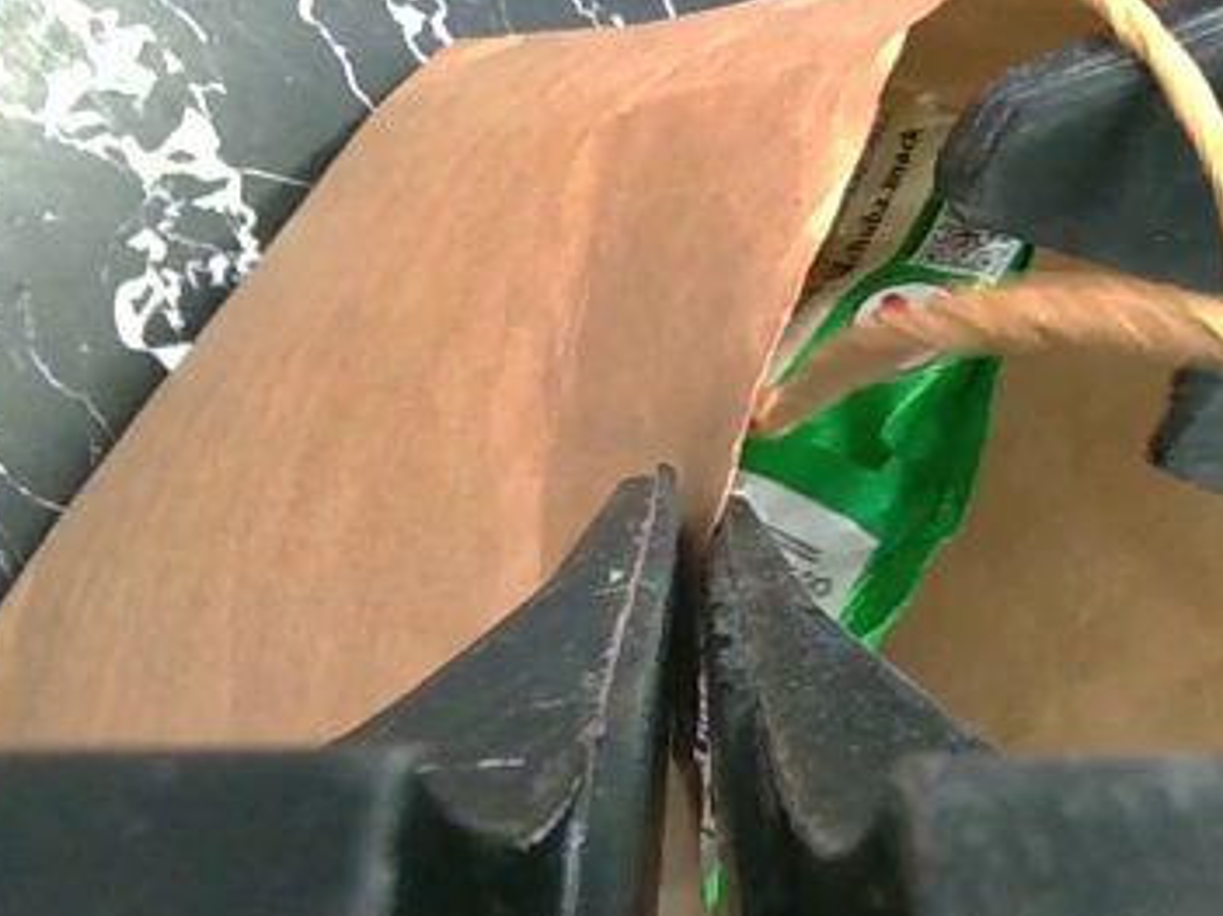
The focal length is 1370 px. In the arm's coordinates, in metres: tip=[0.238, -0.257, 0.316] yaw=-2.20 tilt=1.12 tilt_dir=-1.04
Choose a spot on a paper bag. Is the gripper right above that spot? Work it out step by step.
Paper bag: at (374, 527)
Going straight down, the gripper lands at: (483, 502)
Error right in the image ≈ -0.002 m
Error up in the image ≈ -0.004 m
Image right, in the arm's axes = (cos(yaw), sin(yaw)) = (cos(-2.20), sin(-2.20)) = (-0.589, -0.808)
Image up, in the arm's axes = (-sin(yaw), cos(yaw)) = (0.808, -0.589)
Move = error right · image right + error up · image up = -0.002 · (-0.589, -0.808) + (-0.004) · (0.808, -0.589) = (-0.002, 0.004) m
New position = tip + move = (0.238, -0.257) + (-0.002, 0.004) = (0.236, -0.253) m
Length of the move = √((-0.002)² + 0.004²) = 0.004 m
Lined up (within 0.02 m)? 0.004 < 0.02, so yes
